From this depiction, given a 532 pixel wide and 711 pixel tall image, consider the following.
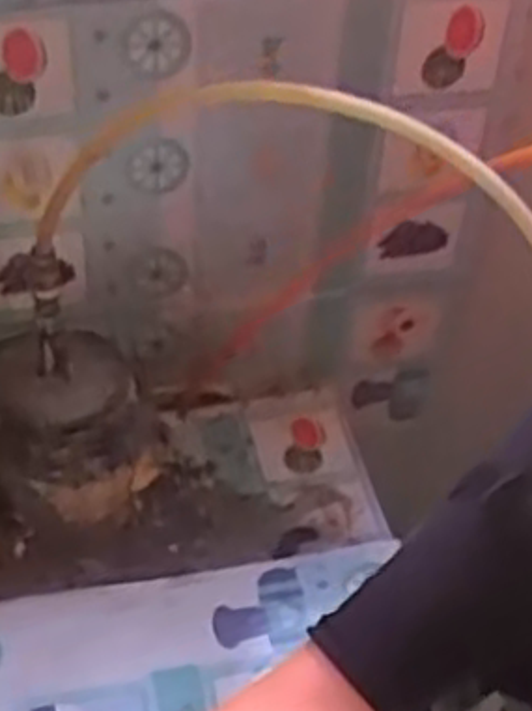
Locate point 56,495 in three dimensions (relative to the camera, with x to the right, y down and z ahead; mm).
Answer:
(-124, 84, 698)

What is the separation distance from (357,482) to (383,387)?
0.114 m

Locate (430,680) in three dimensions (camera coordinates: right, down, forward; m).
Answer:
(0.064, 0.126, 0.446)

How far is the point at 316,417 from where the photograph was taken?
84.2 cm

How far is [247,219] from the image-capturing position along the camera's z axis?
0.758 metres

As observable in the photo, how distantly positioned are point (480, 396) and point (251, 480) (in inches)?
8.53

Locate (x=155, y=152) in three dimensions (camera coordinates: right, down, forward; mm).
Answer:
(-64, -117, 706)

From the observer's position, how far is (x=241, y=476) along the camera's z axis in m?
0.804

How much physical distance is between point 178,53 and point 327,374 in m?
0.279

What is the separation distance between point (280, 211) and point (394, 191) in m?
0.073

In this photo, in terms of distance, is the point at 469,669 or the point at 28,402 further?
the point at 28,402

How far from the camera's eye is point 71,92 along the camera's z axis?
26.30 inches

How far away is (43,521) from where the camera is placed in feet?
2.427

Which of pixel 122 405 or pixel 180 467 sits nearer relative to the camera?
pixel 122 405

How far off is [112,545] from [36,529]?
0.049m

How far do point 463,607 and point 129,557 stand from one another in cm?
34.3

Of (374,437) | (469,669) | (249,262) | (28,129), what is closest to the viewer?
(469,669)

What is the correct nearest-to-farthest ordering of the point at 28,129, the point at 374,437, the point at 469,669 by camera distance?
1. the point at 469,669
2. the point at 28,129
3. the point at 374,437

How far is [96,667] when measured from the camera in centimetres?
69.3

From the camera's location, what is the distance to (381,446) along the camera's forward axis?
0.933 m

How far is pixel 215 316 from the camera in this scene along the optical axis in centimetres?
79.7

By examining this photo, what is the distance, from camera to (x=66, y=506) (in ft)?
2.339

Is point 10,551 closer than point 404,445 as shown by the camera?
Yes
